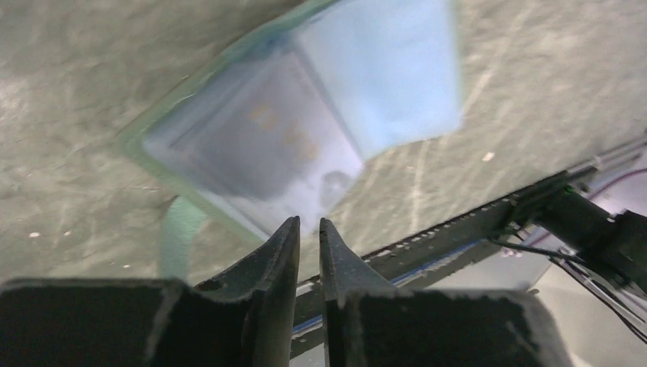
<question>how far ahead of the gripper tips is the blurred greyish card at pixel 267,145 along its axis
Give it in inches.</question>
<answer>1</answer>
